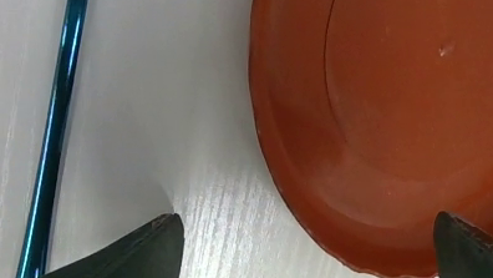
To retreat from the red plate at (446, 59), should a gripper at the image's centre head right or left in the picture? Left
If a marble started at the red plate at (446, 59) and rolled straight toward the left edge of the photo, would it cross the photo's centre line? Yes
